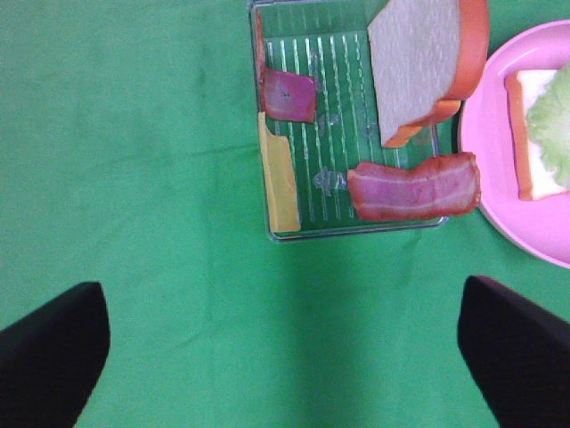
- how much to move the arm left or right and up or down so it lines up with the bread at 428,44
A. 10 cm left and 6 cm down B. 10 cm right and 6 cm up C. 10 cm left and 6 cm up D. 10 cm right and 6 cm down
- B. 10 cm right and 6 cm up
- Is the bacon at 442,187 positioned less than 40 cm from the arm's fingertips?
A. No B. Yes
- B. Yes
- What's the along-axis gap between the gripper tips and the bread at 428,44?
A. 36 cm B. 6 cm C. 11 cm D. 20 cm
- D. 20 cm
